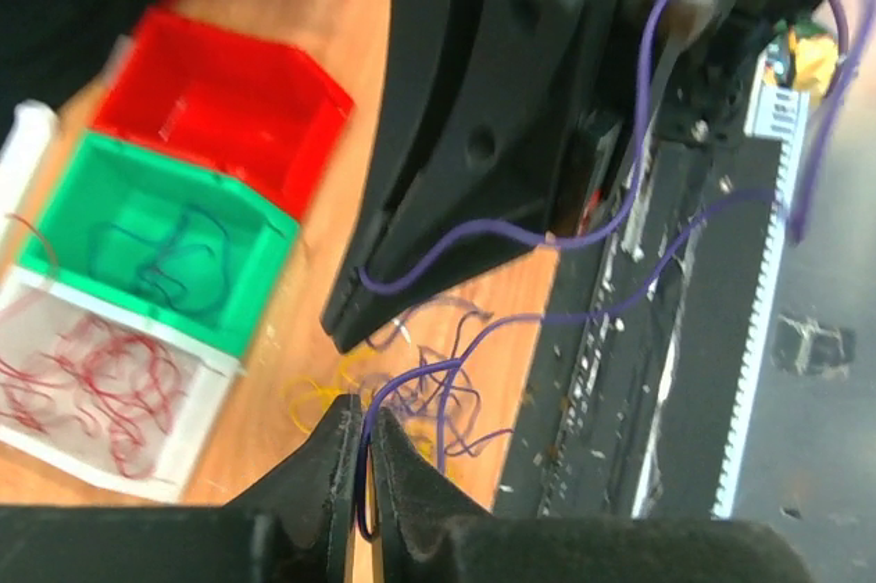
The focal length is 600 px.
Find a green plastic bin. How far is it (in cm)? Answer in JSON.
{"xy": [170, 239], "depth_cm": 52.8}
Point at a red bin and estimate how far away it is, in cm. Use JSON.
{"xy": [222, 97], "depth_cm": 55.5}
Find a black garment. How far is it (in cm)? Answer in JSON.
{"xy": [10, 52], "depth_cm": 54.2}
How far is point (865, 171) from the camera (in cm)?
48.6
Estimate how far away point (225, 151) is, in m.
0.543
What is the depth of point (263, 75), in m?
0.514
